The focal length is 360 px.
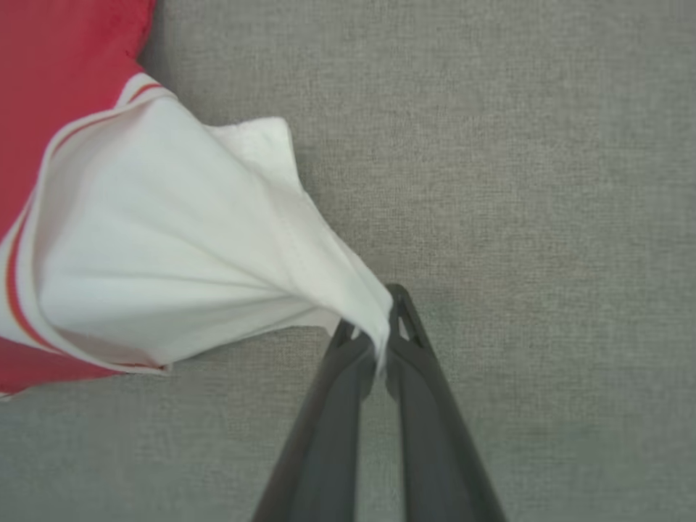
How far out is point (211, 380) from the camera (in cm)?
17.2

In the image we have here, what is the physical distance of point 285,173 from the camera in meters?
0.133

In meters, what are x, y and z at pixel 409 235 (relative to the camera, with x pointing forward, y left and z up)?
(0.158, -0.028, 0.012)

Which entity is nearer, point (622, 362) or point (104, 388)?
point (622, 362)

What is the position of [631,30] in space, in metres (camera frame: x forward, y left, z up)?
(0.151, -0.130, 0.106)

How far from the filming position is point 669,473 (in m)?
0.146

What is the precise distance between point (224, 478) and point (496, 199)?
0.183 metres

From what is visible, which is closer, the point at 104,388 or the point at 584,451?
the point at 584,451

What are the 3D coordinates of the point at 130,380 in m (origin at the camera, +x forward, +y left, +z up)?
(0.172, 0.103, -0.057)

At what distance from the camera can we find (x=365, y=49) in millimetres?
164

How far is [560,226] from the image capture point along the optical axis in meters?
0.150

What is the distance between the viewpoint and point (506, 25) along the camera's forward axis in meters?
0.157

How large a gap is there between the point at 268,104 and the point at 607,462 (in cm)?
22.4

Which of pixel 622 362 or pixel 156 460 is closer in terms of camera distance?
pixel 622 362

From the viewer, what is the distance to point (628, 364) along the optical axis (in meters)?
0.147

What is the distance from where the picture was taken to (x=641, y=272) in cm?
14.6

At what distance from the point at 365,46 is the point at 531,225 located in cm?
11.2

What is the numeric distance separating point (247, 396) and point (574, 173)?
18.1 cm

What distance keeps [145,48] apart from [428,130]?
0.482 feet

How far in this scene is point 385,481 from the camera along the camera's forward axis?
0.537 ft

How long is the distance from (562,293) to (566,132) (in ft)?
0.235
